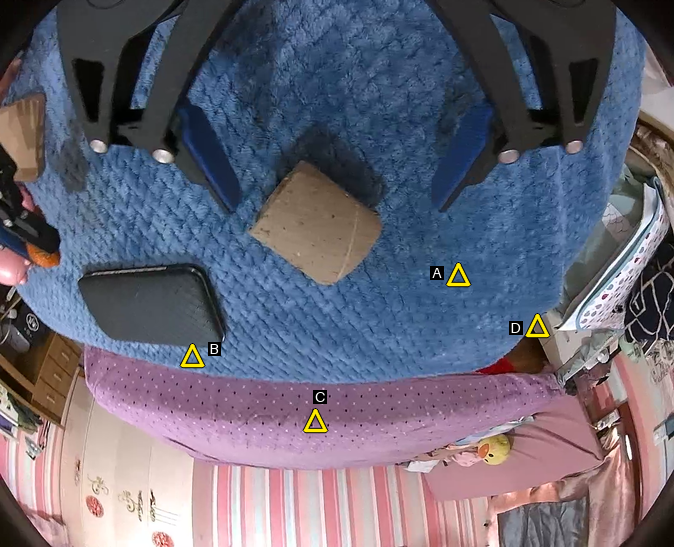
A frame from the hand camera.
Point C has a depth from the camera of 70.0 centimetres.
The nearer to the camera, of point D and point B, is point B.
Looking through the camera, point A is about 18.6 centimetres away.
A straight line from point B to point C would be 59.0 centimetres long.
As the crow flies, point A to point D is 131.9 centimetres.
